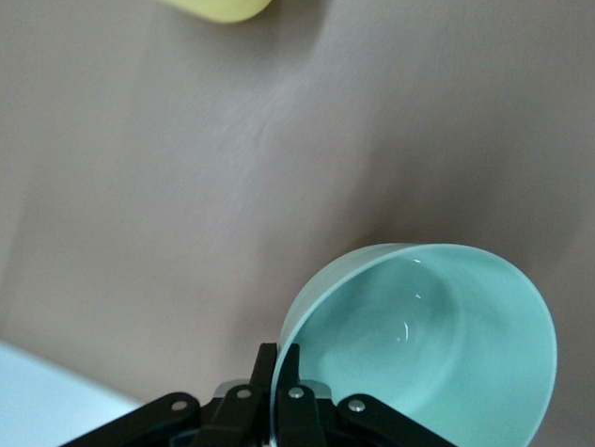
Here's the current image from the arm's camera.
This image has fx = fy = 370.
**Which has the lower depth value, the spot at pixel <508, 22> or the spot at pixel <110, 78>?**
the spot at pixel <508, 22>

**how far is it the spot at pixel <399, 302> to the spot at pixel <110, 78>
(in cm)**
about 18.6 cm

**How long would a straight line from the spot at pixel <508, 22> to the spot at pixel <120, 108> be? (in cm)**
about 18.5 cm

**Guess how far the spot at pixel <414, 343> is from the lens. (in cm)**
about 19.4 cm

**Now find how far the spot at pixel <487, 220> is from the spot at pixel <414, 343>. (in cm)**
about 7.5 cm

**Work out how far the spot at pixel <108, 67> is from the camera's viewpoint. (in cm)**
about 18.0 cm

